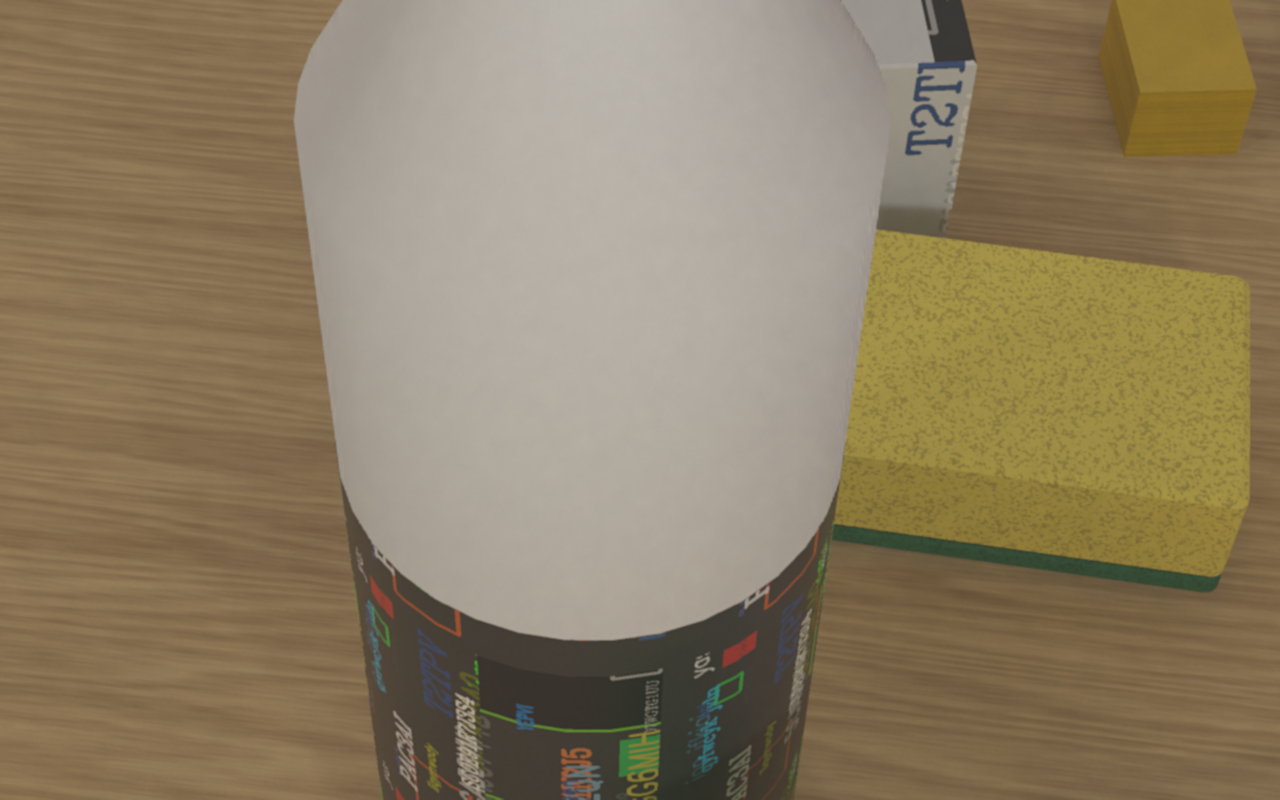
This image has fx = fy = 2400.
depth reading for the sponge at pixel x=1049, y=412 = 56.9 centimeters
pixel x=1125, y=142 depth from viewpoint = 67.2 centimeters
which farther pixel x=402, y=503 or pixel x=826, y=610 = pixel x=826, y=610
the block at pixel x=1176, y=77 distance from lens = 65.8 centimeters
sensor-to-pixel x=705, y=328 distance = 33.2 centimeters
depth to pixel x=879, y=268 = 59.6 centimeters
